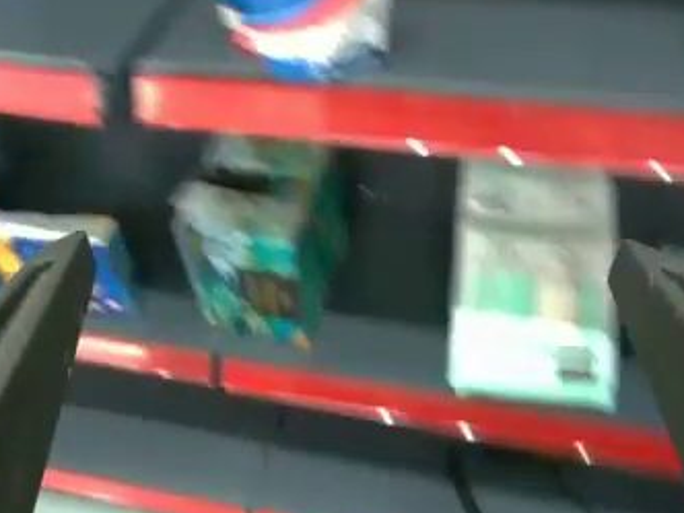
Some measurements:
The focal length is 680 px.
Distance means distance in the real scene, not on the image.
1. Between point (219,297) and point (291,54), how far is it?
Close to 13.6 inches.
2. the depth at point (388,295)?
About 33.0 inches.
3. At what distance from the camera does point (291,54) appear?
About 19.0 inches.
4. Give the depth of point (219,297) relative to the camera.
It's about 29.7 inches away.
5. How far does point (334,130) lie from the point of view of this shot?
19.7 inches from the camera.
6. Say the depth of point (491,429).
Close to 28.9 inches.
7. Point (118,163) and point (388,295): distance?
Roughly 15.4 inches.
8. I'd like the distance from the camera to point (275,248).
Looks like 26.5 inches.
